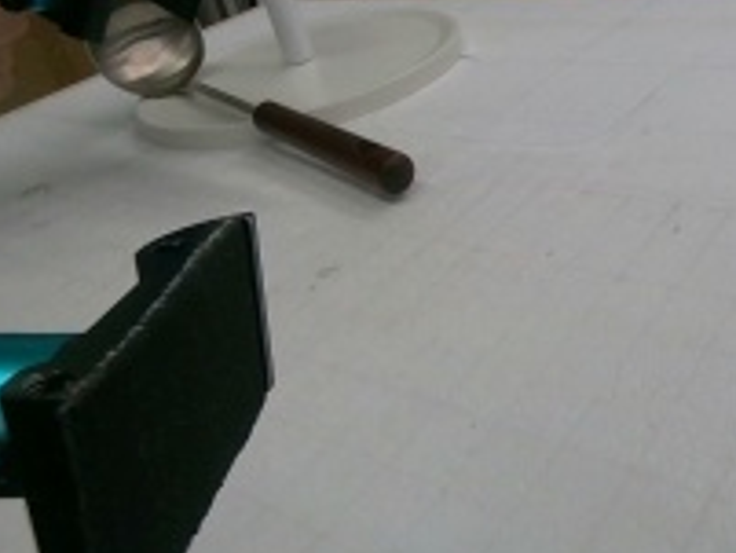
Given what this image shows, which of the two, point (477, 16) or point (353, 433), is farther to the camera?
point (477, 16)

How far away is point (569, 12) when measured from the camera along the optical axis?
511mm

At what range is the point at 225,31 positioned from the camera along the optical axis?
0.718m

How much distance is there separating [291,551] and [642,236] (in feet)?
0.500

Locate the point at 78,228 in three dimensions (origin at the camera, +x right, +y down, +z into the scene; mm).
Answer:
(-135, -24, 406)

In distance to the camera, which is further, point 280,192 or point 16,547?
point 280,192

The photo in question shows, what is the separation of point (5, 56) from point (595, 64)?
29.3 cm

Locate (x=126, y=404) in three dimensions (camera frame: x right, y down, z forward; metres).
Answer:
(-0.021, 0.011, 0.077)

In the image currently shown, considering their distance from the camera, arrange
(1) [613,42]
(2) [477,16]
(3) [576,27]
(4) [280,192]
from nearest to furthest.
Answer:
(4) [280,192] → (1) [613,42] → (3) [576,27] → (2) [477,16]

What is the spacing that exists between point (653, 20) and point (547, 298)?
0.286 m

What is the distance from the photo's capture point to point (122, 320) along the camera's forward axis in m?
0.082

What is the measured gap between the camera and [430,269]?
0.285 metres

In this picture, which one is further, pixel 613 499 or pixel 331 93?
pixel 331 93

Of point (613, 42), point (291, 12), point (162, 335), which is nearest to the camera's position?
point (162, 335)

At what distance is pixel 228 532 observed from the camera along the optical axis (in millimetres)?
207

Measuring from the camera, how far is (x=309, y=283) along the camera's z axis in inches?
11.81

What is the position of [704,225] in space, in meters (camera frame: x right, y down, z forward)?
(0.116, -0.017, 0.259)

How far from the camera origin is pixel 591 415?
20.1cm

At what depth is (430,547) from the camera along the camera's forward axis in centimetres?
18.4

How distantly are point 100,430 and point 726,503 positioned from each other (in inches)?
5.63

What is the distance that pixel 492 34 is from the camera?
51.0 cm

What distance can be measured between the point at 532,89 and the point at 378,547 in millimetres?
283

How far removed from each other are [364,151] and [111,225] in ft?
0.441
